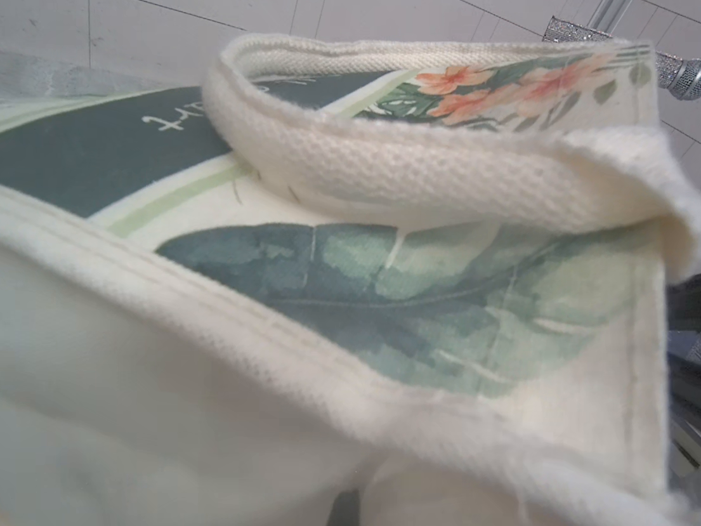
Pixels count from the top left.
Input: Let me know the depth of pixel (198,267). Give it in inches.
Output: About 3.9 inches from the camera.
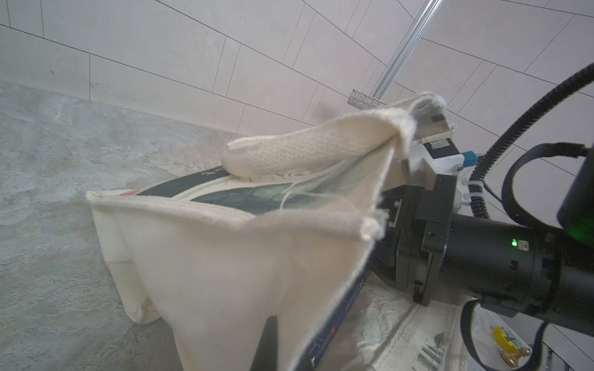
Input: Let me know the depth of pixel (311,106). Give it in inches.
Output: About 29.5 inches from the camera.
